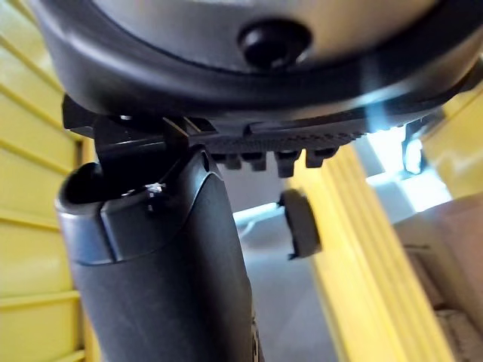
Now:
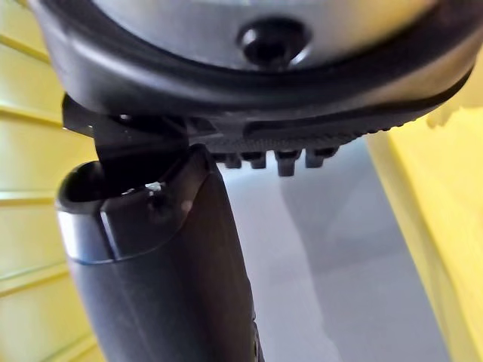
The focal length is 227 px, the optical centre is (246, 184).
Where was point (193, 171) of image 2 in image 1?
on the gripper
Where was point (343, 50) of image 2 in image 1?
on the gripper
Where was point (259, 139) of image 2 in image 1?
on the gripper
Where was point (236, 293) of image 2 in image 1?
on the gripper
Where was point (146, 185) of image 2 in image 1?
on the gripper
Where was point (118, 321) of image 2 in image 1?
on the gripper
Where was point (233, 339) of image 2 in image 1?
on the gripper
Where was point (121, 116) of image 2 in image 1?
on the gripper
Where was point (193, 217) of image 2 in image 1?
on the gripper
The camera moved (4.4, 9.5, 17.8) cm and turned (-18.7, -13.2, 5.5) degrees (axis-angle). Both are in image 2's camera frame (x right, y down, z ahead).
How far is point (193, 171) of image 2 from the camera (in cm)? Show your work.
In image 1: it moves with the camera, so can't triangulate
Depth ≈ 6.7 cm
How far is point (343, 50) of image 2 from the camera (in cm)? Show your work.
In image 1: it moves with the camera, so can't triangulate
Depth ≈ 5.0 cm
